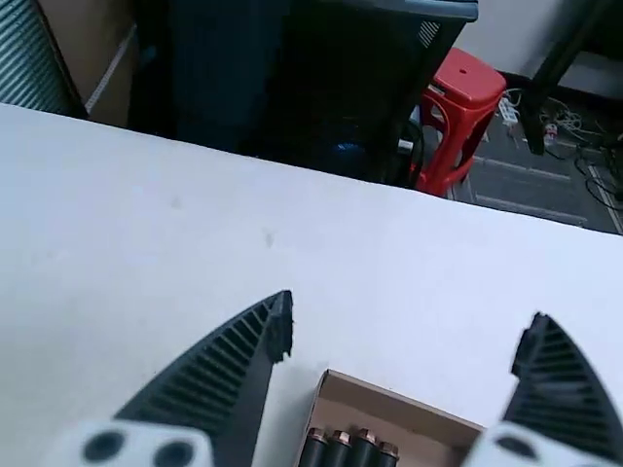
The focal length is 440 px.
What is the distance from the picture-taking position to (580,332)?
1.592ft

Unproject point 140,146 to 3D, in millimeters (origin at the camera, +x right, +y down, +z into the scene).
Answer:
(-209, -102, 513)

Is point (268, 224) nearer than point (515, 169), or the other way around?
point (268, 224)

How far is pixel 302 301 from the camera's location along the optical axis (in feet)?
1.44

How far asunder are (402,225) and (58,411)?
38.2cm

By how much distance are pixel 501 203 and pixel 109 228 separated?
4.785 ft

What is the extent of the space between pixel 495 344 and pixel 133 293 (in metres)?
0.36

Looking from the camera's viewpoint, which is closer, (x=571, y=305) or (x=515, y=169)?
(x=571, y=305)

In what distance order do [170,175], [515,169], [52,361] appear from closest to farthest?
[52,361] < [170,175] < [515,169]

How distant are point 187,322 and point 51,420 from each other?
0.407 feet

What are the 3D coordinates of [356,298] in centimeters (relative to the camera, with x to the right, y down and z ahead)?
(3.8, 6.7, 45.2)

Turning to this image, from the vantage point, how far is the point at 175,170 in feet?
1.64

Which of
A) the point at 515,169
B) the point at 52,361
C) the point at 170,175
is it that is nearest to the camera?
the point at 52,361

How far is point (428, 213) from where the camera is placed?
0.54 metres

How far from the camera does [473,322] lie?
464 mm

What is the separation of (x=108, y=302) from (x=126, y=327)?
0.03 metres

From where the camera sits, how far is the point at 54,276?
0.40 meters

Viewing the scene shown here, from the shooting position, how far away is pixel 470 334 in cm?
45.5

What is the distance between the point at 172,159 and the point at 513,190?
57.38 inches

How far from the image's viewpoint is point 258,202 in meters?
0.50

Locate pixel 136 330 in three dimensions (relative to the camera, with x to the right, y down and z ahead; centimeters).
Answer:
(-16.2, 8.5, 38.9)

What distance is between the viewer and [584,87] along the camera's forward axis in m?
1.99
